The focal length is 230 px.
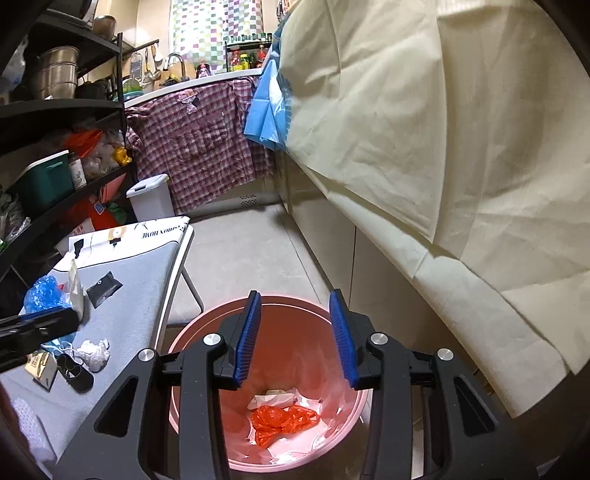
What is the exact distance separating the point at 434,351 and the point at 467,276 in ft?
0.51

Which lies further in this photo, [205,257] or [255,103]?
[205,257]

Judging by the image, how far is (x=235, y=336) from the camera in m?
0.08

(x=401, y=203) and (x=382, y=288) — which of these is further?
(x=382, y=288)

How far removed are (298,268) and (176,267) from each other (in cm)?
53.7

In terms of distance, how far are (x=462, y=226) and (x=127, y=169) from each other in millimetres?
1372

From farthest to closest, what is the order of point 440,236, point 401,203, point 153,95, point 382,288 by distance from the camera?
point 153,95 > point 382,288 > point 401,203 > point 440,236

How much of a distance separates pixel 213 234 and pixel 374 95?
42.51 inches

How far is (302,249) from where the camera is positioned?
942 mm

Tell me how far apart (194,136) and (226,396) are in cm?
117.4

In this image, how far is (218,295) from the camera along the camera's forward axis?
0.74 metres

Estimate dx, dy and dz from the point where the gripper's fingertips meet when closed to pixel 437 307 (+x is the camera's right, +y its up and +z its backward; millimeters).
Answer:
(98, -8, -1)

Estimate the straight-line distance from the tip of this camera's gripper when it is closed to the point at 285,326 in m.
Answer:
0.23

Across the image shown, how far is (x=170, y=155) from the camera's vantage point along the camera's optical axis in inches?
41.17

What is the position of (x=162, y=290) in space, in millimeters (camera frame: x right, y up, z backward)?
(-195, -70, -287)

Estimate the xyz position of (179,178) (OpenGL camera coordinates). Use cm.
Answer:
(-64.5, 35.6, -111.7)

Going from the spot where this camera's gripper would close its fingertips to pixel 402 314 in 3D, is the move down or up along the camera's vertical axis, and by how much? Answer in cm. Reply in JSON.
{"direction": "down", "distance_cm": 6.0}

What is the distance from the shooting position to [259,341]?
0.35 metres

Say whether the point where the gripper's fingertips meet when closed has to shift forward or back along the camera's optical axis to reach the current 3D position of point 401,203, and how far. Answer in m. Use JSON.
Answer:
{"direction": "forward", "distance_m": 0.033}

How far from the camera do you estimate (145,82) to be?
1.14 m

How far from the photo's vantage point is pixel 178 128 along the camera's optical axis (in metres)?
0.99

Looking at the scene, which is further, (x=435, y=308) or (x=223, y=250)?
(x=223, y=250)

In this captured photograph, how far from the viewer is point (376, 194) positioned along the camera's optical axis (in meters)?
0.20

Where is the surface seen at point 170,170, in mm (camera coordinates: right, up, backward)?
(-693, 402, -1081)

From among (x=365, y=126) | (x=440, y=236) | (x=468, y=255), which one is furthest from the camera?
(x=365, y=126)

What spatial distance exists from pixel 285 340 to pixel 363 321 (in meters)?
0.30

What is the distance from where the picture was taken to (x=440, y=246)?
0.419 feet
